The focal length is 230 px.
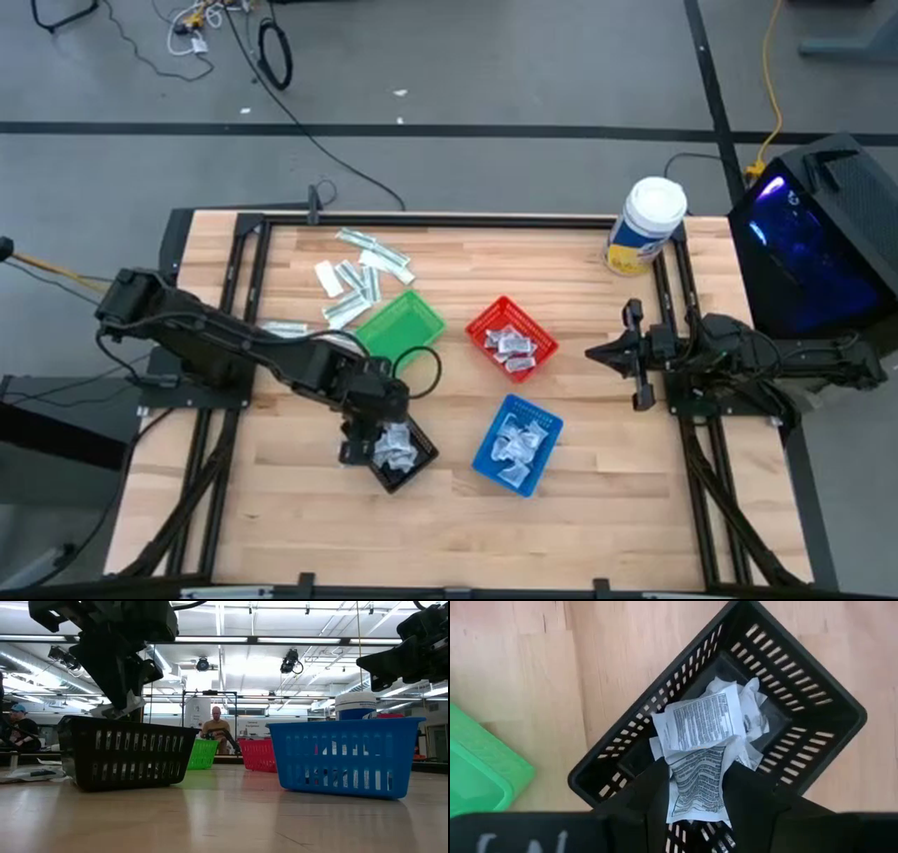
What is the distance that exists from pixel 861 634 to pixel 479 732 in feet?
1.052

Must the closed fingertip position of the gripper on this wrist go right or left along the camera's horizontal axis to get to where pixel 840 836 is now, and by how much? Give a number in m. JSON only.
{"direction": "right", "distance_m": 0.019}

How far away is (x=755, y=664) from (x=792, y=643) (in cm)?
3.7

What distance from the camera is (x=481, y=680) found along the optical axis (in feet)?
0.567

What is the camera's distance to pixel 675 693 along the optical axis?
0.168 m

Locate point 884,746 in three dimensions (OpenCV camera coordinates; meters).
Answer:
(0.195, 0.016, 0.210)

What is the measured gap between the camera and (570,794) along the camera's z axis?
0.180m

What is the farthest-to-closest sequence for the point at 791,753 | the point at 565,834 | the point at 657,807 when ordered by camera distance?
the point at 791,753, the point at 657,807, the point at 565,834

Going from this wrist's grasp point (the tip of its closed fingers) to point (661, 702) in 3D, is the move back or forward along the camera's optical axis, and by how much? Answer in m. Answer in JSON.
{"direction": "forward", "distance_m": 0.048}

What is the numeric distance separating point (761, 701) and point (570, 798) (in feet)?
0.558

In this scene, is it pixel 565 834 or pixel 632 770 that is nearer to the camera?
pixel 565 834

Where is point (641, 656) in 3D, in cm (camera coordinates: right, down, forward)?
(-2.8, -5.8, 18.2)

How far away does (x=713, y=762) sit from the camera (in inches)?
4.19

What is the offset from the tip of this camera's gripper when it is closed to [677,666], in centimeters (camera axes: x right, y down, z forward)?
(-0.9, -5.6, 2.4)

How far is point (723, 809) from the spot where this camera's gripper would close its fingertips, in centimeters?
2.9

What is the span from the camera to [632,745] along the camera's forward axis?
17.8cm

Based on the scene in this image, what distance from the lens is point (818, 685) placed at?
0.146 meters

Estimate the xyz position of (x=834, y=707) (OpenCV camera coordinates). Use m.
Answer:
(0.105, -0.014, 0.149)

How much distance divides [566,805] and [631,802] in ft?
0.478

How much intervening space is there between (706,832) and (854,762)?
6.05 inches

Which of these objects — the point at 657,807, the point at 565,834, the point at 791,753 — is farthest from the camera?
the point at 791,753

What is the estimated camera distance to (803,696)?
162mm

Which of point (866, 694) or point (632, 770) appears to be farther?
point (866, 694)

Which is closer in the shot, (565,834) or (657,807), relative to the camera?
(565,834)

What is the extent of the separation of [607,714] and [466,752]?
0.087 m

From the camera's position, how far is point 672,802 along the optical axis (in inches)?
4.51

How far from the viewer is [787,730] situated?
0.184 metres
